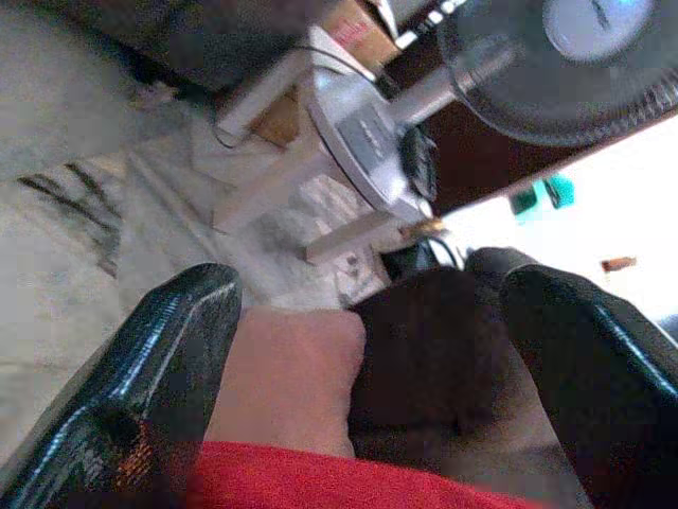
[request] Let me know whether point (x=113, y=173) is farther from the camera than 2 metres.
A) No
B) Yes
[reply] A) No
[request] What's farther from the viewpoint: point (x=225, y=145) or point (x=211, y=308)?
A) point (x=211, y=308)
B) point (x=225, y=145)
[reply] B) point (x=225, y=145)
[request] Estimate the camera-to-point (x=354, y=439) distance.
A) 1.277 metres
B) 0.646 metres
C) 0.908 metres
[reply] B) 0.646 metres
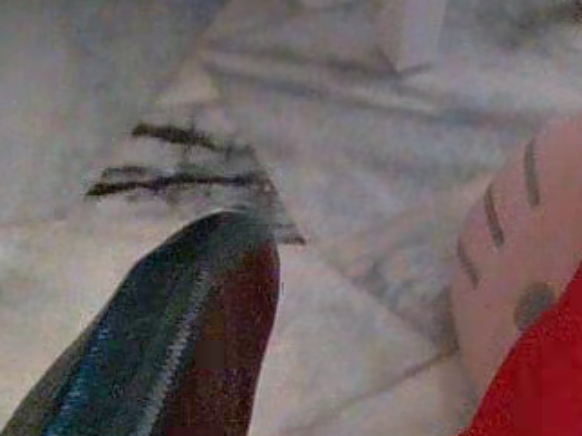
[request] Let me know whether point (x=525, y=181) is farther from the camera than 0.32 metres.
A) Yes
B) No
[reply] A) Yes
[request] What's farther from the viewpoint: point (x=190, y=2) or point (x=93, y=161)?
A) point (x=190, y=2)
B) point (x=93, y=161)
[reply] A) point (x=190, y=2)
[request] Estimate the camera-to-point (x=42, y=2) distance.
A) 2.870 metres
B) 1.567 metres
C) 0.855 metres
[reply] C) 0.855 metres
